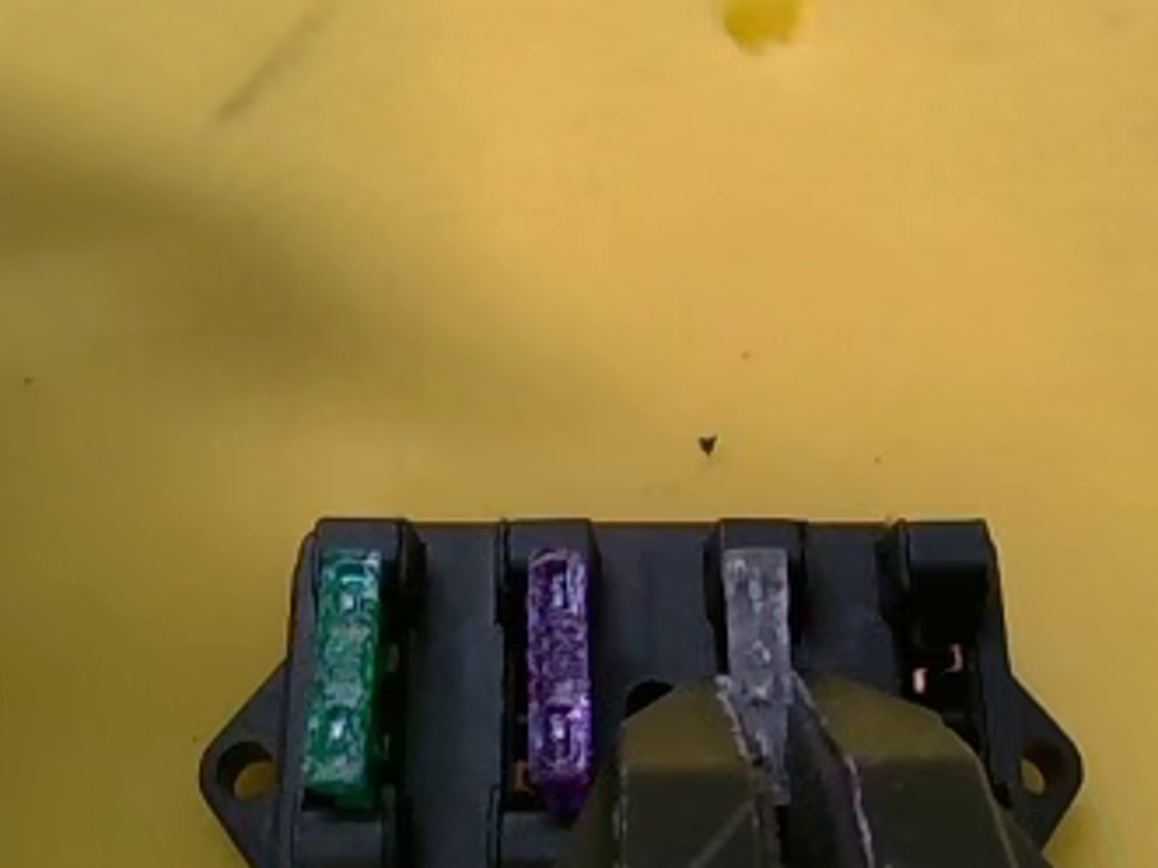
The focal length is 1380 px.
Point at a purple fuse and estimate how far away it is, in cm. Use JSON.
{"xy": [558, 729], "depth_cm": 11.8}
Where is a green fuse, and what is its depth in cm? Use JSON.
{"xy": [348, 589], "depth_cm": 11.9}
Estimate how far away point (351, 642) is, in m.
0.117
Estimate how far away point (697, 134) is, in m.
0.166
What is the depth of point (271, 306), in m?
0.155
